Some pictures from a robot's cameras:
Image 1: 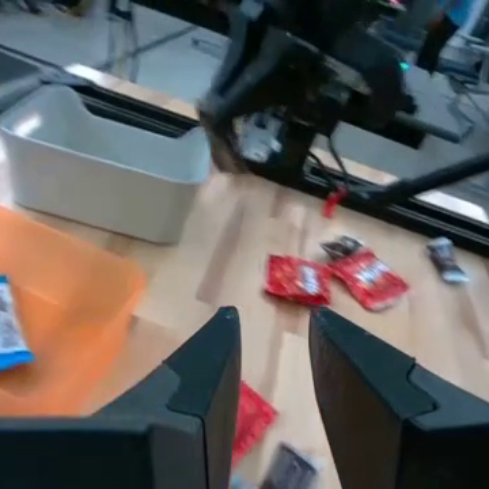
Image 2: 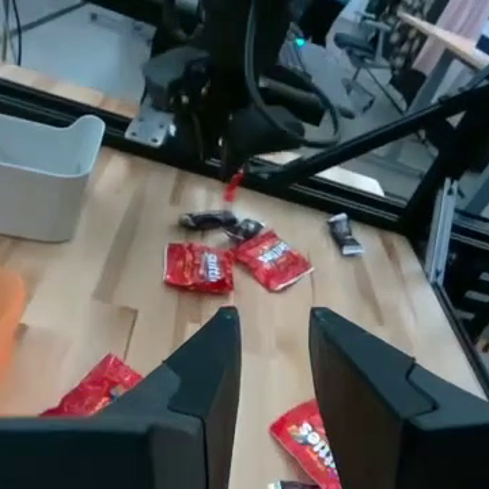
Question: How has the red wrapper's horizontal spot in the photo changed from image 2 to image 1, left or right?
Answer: right

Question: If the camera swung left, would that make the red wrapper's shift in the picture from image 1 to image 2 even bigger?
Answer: no

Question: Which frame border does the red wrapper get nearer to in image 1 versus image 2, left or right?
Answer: right

